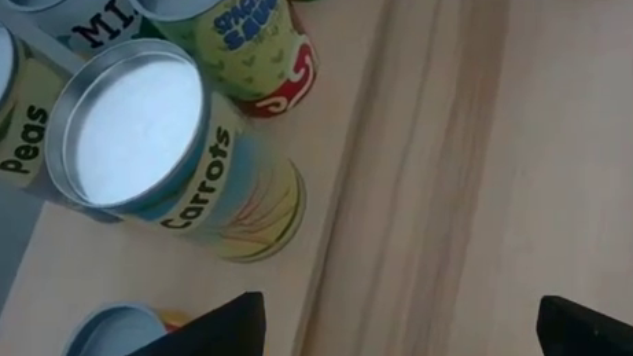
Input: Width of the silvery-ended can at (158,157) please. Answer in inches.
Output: Probably around 2.2 in.
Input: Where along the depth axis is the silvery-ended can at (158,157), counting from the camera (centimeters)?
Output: It's 15.3 cm away.
